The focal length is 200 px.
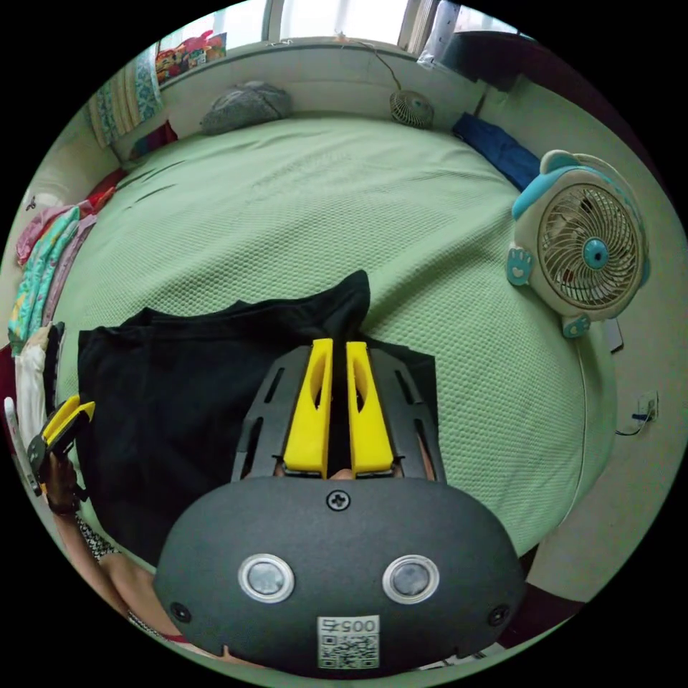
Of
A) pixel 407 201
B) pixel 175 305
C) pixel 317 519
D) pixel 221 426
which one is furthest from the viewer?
pixel 407 201

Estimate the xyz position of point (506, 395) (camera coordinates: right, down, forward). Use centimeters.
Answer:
(18.6, 5.4, 18.5)

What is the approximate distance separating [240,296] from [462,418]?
0.871 ft

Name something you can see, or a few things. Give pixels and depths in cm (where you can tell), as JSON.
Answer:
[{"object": "shirt", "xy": [188, 402], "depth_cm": 15.5}, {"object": "grey pillow", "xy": [246, 104]}, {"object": "small fan", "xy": [413, 107]}]

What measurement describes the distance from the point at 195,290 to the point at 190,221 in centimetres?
17.5

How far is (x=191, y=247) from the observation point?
213 millimetres

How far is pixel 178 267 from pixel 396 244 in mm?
294

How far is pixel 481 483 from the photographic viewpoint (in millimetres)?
157

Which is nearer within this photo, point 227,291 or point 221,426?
point 221,426

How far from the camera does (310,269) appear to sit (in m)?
0.213

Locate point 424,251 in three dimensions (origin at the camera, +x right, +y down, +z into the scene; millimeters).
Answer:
(93, -115, 210)

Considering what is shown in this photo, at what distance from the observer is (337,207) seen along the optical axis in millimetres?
250

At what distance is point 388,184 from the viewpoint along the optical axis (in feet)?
0.958

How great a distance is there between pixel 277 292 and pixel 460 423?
232 millimetres

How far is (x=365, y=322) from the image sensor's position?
0.189 meters

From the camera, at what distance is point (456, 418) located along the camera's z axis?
0.172 metres

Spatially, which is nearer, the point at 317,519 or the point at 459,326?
the point at 317,519

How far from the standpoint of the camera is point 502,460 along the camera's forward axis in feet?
0.541
